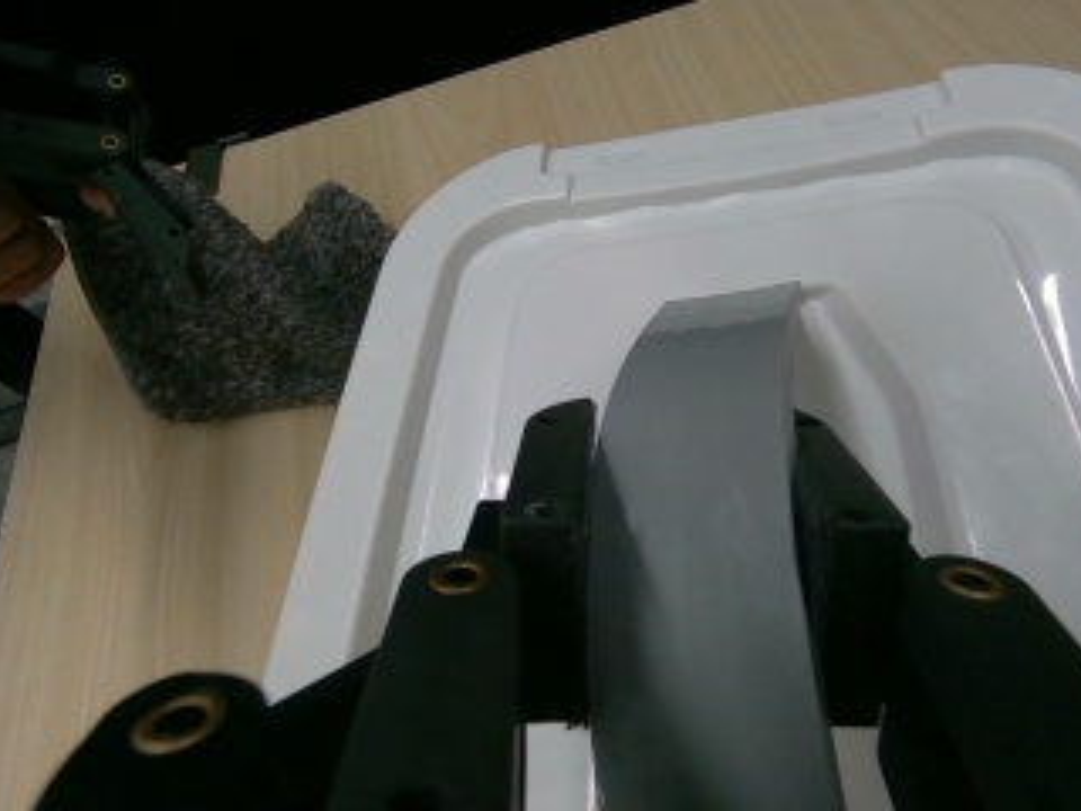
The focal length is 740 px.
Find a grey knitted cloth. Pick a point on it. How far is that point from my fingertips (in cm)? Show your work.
Where the fingertips would meet: at (656, 448), depth ~ 11.2 cm
Grey knitted cloth: at (238, 349), depth ~ 30.7 cm
Forward = object depth - fingertip depth = 30.7 - 11.2 = 19.5 cm
Right of the fingertips ~ -16.0 cm
Down from the fingertips ~ -3.0 cm
Distance = sqrt(forward**2 + right**2 + down**2) = sqrt(19.5**2 + (-16.0)**2 + (-3.0)**2) = 25.4 cm
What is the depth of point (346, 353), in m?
0.302
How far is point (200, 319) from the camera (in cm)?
30.1
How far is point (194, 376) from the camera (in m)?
0.314
